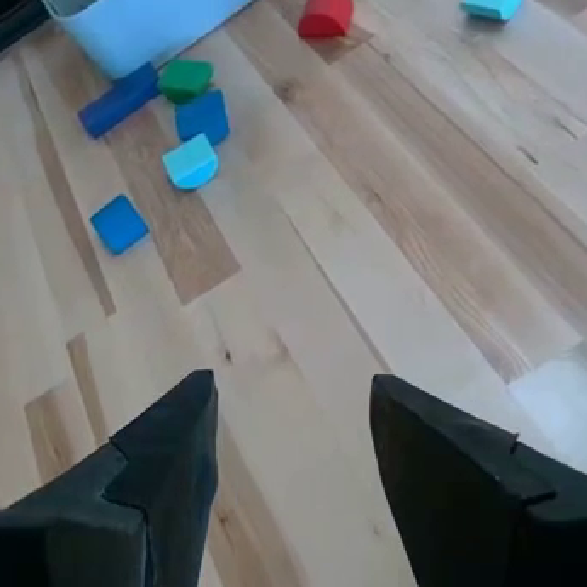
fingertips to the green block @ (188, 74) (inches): 2.1 to the left / 2.8 up / 14.6 forward
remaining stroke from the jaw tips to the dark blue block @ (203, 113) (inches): 13.1
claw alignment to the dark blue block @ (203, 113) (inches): 1.6 to the left / 1.7 up
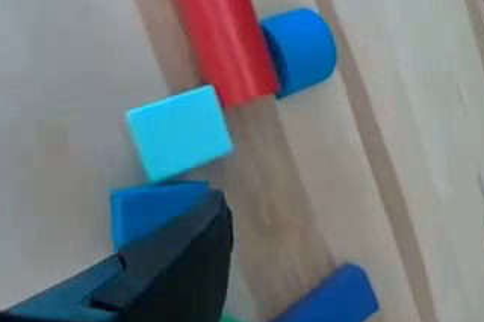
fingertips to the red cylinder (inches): 2.0 to the left / 1.3 up / 4.0 forward
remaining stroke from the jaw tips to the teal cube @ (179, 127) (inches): 3.2
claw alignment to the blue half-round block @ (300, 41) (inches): 0.7 to the left / 0.7 up
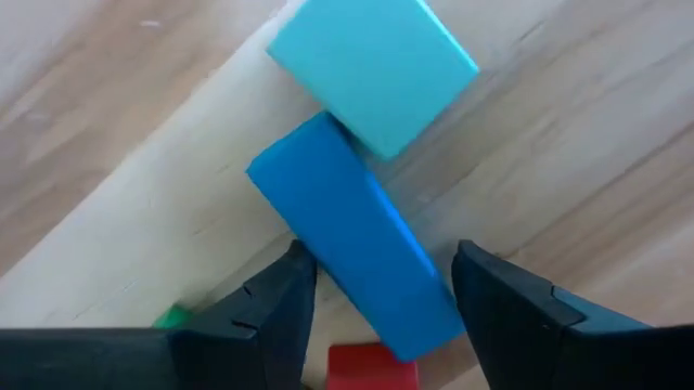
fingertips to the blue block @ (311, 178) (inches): 0.8 to the left / 1.2 up / 0.6 back
